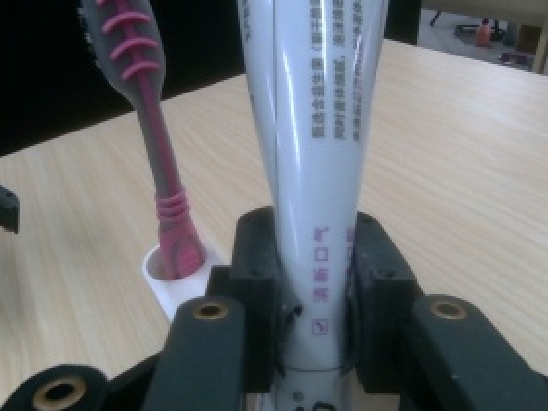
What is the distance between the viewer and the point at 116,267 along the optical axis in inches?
11.20

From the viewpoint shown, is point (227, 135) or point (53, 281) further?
point (227, 135)

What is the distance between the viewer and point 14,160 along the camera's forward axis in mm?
437

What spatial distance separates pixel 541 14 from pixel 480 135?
1537mm

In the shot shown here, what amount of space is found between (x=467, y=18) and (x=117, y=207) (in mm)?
2996

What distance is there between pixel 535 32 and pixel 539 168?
7.257ft

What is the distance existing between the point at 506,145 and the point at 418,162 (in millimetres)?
74

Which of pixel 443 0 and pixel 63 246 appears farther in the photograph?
pixel 443 0

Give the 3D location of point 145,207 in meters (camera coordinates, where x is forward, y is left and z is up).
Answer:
(0.338, 0.103, -0.002)

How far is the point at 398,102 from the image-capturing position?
43.0 cm

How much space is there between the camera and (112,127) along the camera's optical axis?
471 mm

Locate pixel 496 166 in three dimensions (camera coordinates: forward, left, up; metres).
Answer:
(0.323, -0.168, 0.029)

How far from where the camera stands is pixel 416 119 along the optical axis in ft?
1.300

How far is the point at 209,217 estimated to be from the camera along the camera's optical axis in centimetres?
31.6

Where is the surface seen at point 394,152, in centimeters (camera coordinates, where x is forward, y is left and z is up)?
(35.6, -10.0, 4.4)

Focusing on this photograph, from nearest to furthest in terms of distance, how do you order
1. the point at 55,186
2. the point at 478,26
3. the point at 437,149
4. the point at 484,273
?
the point at 484,273 → the point at 437,149 → the point at 55,186 → the point at 478,26

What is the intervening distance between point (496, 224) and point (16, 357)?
11.78 inches

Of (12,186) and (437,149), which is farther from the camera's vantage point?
(12,186)

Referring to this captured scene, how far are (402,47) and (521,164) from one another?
294 mm

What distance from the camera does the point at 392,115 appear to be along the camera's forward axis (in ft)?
1.342

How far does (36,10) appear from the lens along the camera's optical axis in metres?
0.645

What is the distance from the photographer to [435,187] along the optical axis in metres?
0.310

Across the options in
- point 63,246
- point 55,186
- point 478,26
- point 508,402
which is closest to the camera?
point 508,402
